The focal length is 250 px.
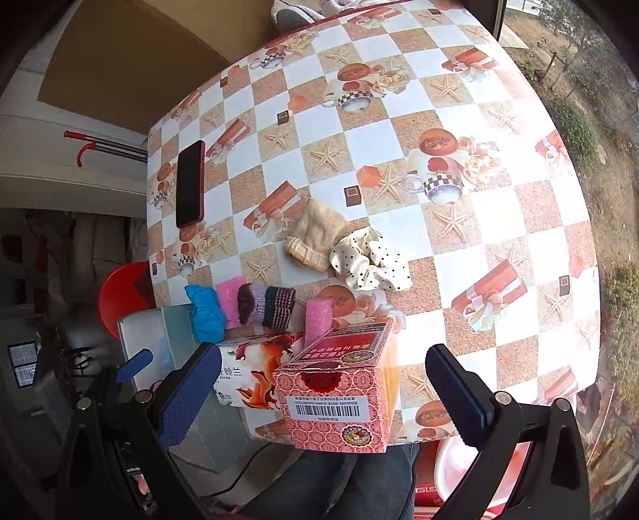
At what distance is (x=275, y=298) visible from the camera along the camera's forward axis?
301 mm

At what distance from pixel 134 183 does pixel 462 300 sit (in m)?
1.313

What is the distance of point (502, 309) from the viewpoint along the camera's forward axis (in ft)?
0.792

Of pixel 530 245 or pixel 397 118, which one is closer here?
pixel 530 245

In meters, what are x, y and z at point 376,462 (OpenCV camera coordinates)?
(0.106, 0.371, 0.373)

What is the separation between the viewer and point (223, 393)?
0.306 m

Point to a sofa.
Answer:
(96, 248)

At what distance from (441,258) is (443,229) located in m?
0.035

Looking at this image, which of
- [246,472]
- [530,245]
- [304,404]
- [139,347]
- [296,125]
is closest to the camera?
[304,404]

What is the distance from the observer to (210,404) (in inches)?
12.63

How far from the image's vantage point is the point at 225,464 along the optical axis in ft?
0.974

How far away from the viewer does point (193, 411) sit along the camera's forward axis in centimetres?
7.6

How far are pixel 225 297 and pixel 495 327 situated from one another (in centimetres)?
37.0

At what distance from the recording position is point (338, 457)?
48.3 cm

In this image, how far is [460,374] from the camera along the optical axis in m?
0.079

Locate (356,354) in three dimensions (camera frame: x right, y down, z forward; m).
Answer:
(0.026, 0.062, 0.180)

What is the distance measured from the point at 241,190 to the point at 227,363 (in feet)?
0.848

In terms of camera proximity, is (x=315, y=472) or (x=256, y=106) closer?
(x=256, y=106)
